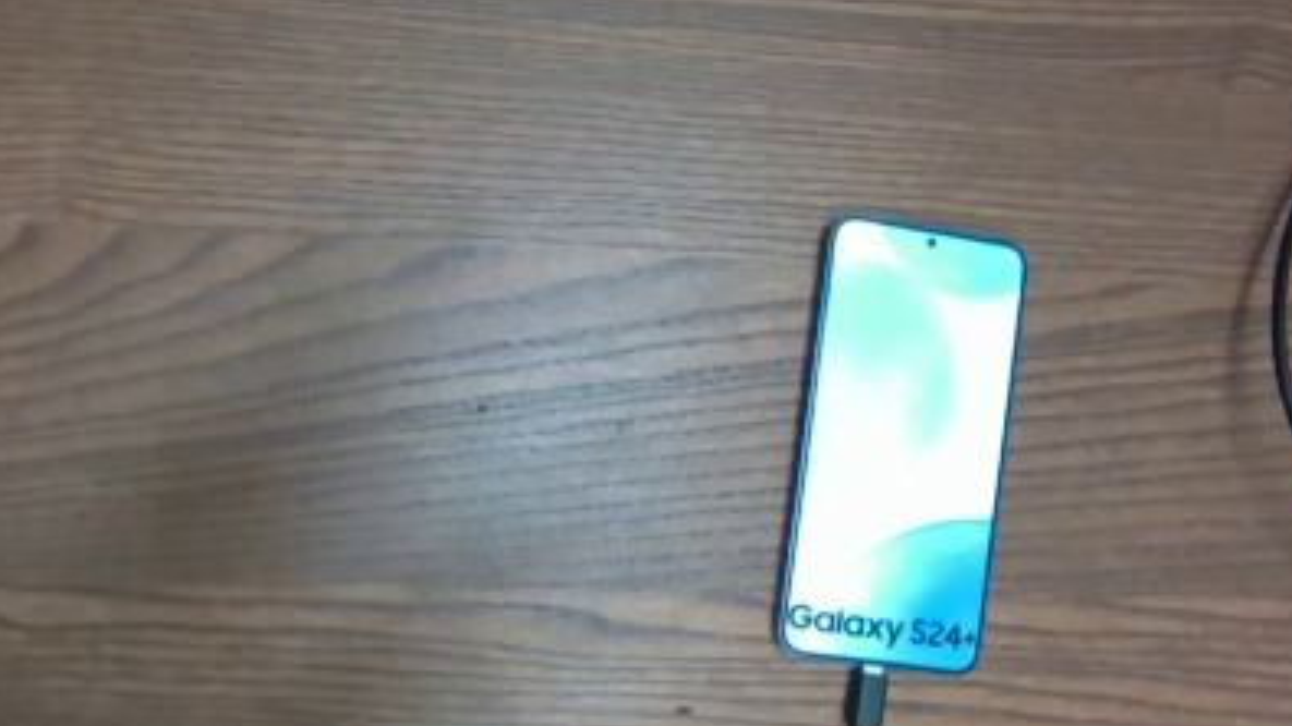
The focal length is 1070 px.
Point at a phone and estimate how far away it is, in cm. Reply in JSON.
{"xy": [904, 443], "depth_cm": 38.2}
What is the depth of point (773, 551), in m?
0.39
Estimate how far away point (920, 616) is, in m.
0.38
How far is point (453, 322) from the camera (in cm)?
37.3
